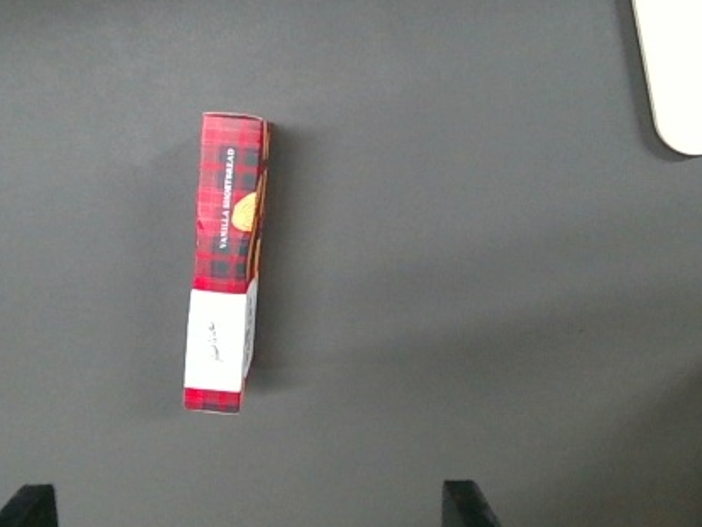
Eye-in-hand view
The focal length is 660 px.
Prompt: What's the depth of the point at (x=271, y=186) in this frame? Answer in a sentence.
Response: In camera coordinates, the point at (x=271, y=186) has a depth of 542mm.

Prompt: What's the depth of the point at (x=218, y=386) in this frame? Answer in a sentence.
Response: In camera coordinates, the point at (x=218, y=386) has a depth of 463mm.

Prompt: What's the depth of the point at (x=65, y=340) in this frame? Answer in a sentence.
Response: In camera coordinates, the point at (x=65, y=340) has a depth of 555mm.

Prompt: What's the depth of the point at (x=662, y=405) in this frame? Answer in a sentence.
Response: In camera coordinates, the point at (x=662, y=405) has a depth of 591mm.

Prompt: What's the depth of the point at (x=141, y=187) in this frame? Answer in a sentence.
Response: In camera coordinates, the point at (x=141, y=187) has a depth of 536mm.

